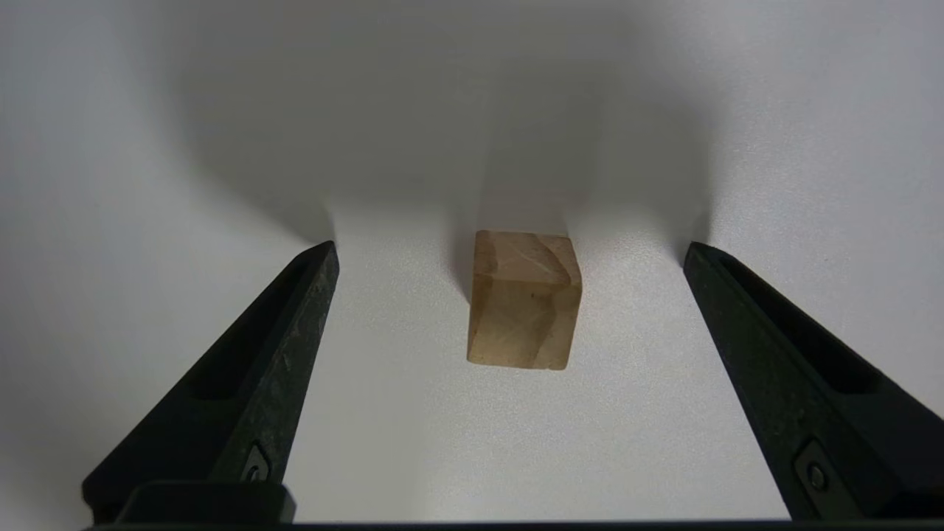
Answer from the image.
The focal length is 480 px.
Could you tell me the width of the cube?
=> 1.0 inches
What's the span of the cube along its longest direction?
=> 1.4 inches
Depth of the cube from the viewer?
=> 4.3 inches
